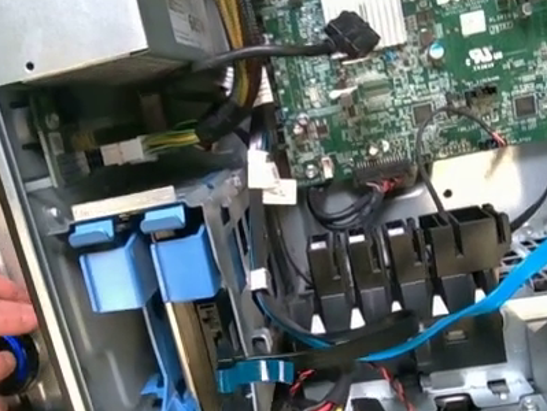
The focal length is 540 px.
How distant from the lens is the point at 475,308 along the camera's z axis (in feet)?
0.748

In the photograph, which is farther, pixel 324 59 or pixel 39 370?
pixel 39 370

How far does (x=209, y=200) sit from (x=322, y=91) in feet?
0.464

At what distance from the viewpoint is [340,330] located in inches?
10.81

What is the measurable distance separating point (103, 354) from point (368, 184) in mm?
182

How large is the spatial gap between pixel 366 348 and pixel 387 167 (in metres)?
0.155

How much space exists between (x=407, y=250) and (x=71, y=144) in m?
0.169

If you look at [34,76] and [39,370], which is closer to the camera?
[34,76]

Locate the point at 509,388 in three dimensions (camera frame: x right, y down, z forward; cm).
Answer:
(11.8, 9.1, 27.0)

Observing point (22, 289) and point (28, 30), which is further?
point (22, 289)

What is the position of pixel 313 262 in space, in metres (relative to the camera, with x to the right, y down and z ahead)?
(0.020, 0.029, 0.277)

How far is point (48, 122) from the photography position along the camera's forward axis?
8.95 inches

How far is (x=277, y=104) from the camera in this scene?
0.331 m

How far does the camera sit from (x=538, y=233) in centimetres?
34.9

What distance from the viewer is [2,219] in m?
0.400

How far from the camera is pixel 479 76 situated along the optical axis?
0.321m

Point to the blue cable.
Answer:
[514, 276]

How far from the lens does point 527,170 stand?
344 mm
